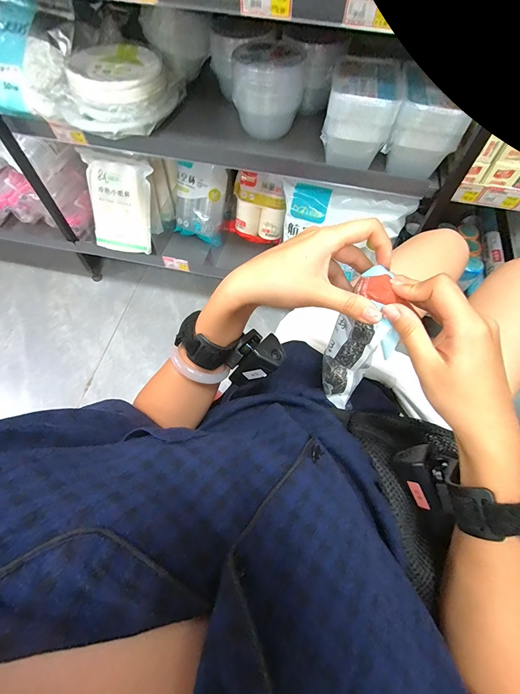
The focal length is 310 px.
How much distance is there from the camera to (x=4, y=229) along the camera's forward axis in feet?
2.918

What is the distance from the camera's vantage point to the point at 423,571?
26.1 centimetres

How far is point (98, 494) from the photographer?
0.150 metres

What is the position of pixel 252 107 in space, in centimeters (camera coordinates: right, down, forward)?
(-1.5, -46.3, 59.8)

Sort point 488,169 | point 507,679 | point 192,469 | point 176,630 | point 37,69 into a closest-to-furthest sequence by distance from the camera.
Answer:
1. point 176,630
2. point 192,469
3. point 507,679
4. point 488,169
5. point 37,69

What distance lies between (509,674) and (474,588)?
5.6 cm

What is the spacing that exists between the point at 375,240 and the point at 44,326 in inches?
39.14

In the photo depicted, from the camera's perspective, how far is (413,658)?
6.18 inches

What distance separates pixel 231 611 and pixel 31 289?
1.134 meters

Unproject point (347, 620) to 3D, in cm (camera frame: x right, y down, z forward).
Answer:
(4.3, 13.5, 15.2)

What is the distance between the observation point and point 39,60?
0.592m

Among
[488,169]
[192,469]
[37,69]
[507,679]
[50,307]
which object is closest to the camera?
[192,469]

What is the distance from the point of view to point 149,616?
0.418 ft

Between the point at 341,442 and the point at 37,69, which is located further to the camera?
the point at 37,69

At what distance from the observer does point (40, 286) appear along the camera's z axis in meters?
0.975

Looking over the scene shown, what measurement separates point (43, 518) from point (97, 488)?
0.024 m

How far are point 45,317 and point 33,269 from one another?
0.186 meters

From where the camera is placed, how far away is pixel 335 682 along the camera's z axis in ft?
0.435

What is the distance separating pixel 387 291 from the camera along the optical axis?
24.6 cm

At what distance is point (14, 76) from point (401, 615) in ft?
3.169

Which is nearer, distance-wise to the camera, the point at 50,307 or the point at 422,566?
the point at 422,566

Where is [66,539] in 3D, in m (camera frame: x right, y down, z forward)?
(-0.081, 0.080, 0.129)

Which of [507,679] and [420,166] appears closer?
[507,679]
